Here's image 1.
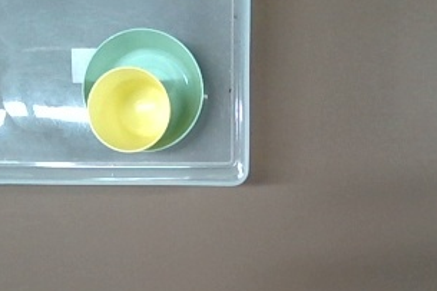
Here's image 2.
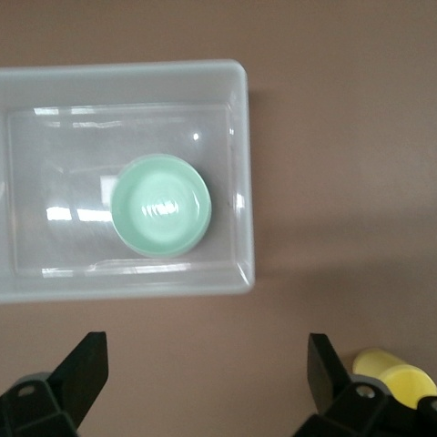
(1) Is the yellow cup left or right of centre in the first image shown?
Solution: left
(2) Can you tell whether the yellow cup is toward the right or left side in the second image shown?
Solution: right
